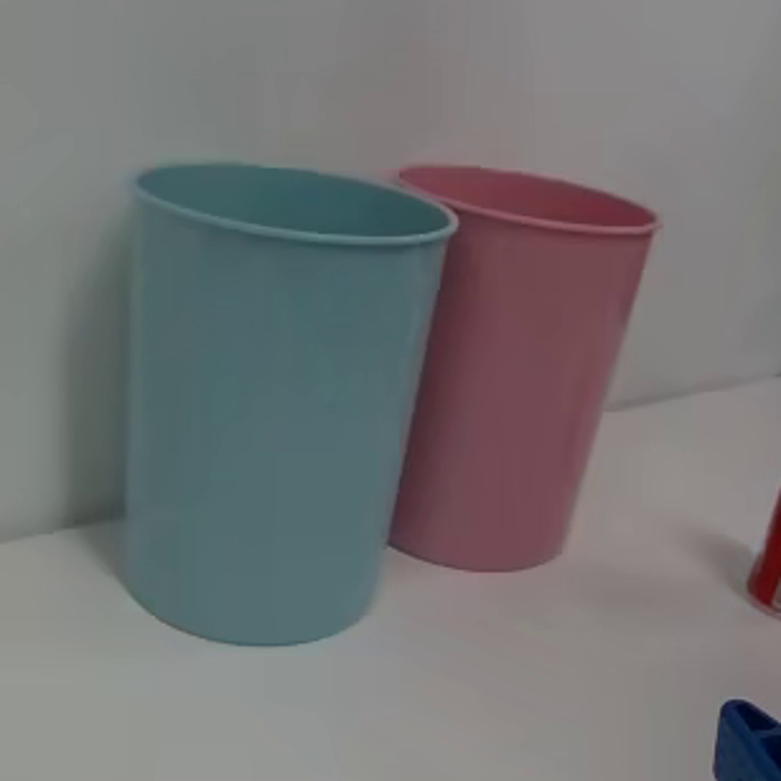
* **the light blue bin at pixel 276,365 maximum length:** 266 mm
* **lens-to-light blue bin at pixel 276,365 distance:** 450 mm
* **width of the light blue bin at pixel 276,365:** 139 mm
* **the pink bin at pixel 535,304–the light blue bin at pixel 276,365 distance:** 171 mm
* **the pink bin at pixel 535,304 camera distance:** 547 mm
